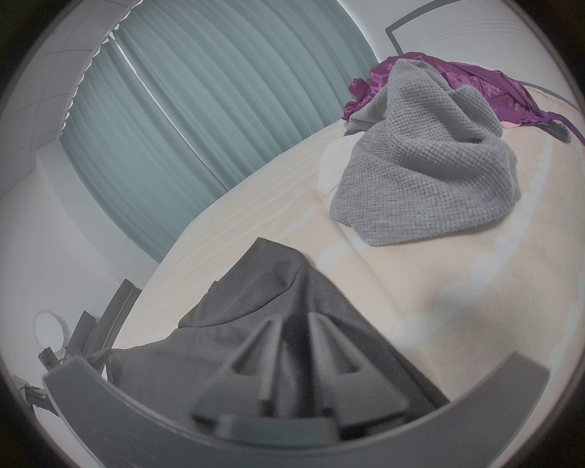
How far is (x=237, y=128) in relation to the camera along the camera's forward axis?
1.066m

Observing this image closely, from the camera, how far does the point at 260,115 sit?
103.1 cm

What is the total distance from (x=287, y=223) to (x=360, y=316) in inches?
5.91

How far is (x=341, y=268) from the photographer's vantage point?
0.115 meters

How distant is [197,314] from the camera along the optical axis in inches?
6.71

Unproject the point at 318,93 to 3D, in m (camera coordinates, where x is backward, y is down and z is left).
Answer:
(-0.963, -1.089, -0.202)

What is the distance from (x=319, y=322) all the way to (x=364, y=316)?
0.028 metres

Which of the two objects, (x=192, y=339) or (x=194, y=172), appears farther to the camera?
(x=194, y=172)

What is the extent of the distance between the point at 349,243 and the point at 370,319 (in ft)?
0.208

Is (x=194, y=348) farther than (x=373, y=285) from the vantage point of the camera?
Yes

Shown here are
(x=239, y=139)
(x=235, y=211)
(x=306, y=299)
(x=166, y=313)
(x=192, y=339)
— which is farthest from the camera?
(x=239, y=139)

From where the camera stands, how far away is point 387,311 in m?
0.077

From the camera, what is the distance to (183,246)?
0.607 m

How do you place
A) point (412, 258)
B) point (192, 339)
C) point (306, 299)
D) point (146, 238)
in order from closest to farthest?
1. point (412, 258)
2. point (306, 299)
3. point (192, 339)
4. point (146, 238)

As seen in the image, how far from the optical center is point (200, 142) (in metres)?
1.089

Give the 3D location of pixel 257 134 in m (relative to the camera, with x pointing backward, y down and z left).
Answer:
(-1.109, -0.788, 0.280)

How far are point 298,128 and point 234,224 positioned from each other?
111.7cm

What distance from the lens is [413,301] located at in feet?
0.235

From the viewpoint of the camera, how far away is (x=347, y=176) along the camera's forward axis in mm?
143

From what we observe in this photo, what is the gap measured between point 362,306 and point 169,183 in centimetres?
178.7

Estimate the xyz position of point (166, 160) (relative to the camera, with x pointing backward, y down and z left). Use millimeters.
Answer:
(-1129, -677, 1157)

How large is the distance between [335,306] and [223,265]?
19.2cm

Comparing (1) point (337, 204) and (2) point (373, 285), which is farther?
(1) point (337, 204)
